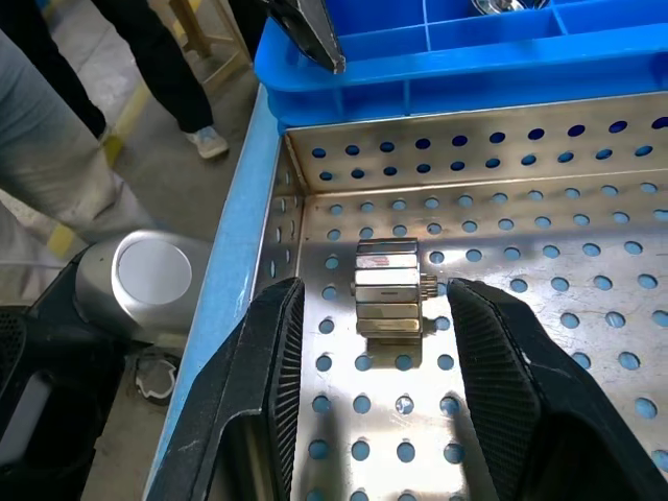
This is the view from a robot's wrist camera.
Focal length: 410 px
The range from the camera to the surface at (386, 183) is 19 cm.
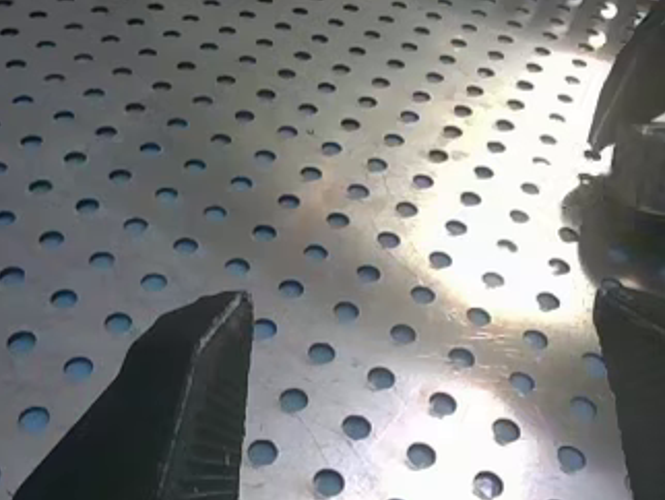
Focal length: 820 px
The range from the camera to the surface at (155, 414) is 7 cm.
